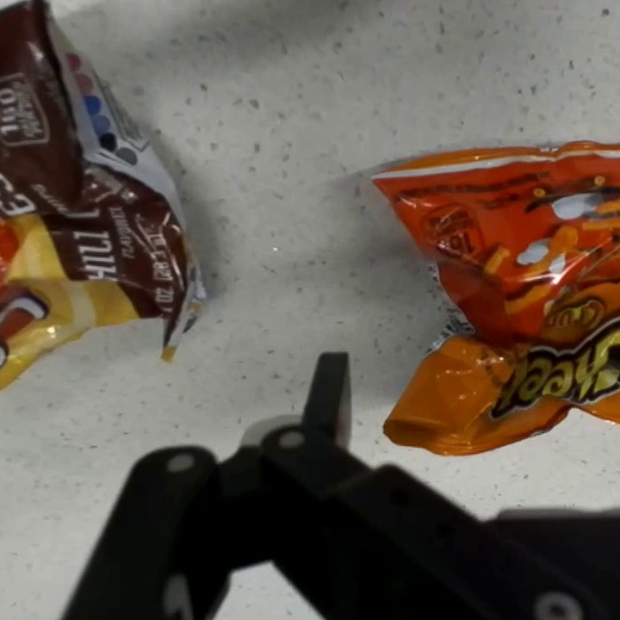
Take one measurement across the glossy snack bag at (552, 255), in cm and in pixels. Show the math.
Physical span ≈ 9.1 cm
Edges: (547, 147), (560, 421)
Span in the image = √((560 − 547)² + (421 − 147)²) = 274 px
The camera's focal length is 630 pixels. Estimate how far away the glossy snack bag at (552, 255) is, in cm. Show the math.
Depth = focal length × physical span ÷ span in the image = 630 × 9.1 ÷ 274 = 20.9 cm
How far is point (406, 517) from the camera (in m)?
0.085
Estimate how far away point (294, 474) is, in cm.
10.1
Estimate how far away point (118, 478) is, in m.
0.290
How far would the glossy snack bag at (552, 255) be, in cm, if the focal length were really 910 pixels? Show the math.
Depth = focal length × physical span ÷ span in the image = 910 × 9.1 ÷ 274 = 30.2 cm
